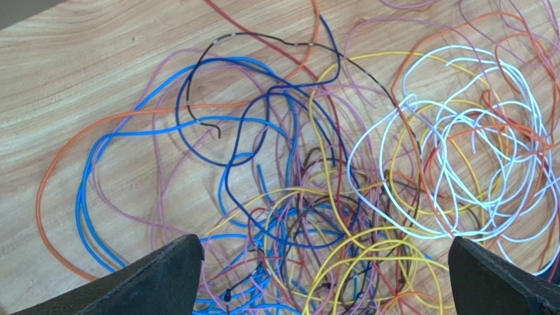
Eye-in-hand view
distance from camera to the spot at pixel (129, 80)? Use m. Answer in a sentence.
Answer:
The spot at pixel (129, 80) lies at roughly 0.298 m from the camera.
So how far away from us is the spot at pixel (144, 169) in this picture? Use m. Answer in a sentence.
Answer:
In this image, the depth of the spot at pixel (144, 169) is roughly 0.294 m.
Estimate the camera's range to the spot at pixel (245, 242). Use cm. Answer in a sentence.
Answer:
The camera sees the spot at pixel (245, 242) at a depth of 30.1 cm.
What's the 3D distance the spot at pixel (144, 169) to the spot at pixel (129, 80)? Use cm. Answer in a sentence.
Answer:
From the spot at pixel (144, 169) to the spot at pixel (129, 80) it is 5.7 cm.
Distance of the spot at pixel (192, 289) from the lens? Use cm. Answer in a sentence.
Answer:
Relative to the camera, the spot at pixel (192, 289) sits at a depth of 14.1 cm.
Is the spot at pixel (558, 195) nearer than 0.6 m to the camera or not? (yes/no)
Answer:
yes
